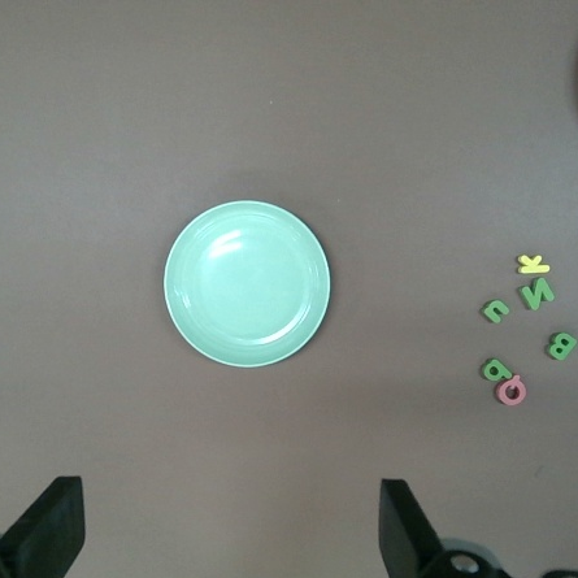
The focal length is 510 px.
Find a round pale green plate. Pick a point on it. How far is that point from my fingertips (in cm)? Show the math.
Where the fingertips would meet: pixel (231, 507), depth ≈ 16.4 cm
Round pale green plate: pixel (248, 278), depth ≈ 62.4 cm
Ahead = object depth - fingertip depth = 62.4 - 16.4 = 46.0 cm
Right of the fingertips ≈ -0.7 cm
Down from the fingertips ≈ -11.0 cm
Distance = sqrt(ahead^2 + right^2 + down^2) = sqrt(46.0^2 + (-0.7)^2 + (-11.0)^2) = 47.3 cm
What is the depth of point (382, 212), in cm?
60.9
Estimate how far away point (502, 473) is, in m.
0.642
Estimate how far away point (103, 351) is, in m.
0.650
